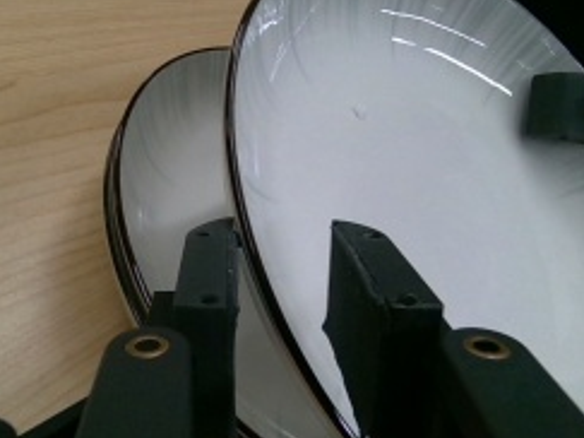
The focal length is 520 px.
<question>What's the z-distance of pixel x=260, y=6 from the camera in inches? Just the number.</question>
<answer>5.5</answer>
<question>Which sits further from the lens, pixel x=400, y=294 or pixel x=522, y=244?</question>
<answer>pixel x=522, y=244</answer>
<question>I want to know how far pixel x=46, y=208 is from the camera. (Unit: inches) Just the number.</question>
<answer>6.7</answer>
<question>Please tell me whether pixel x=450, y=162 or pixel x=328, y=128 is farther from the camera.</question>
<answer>pixel x=450, y=162</answer>
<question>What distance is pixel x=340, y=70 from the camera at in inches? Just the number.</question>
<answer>6.8</answer>
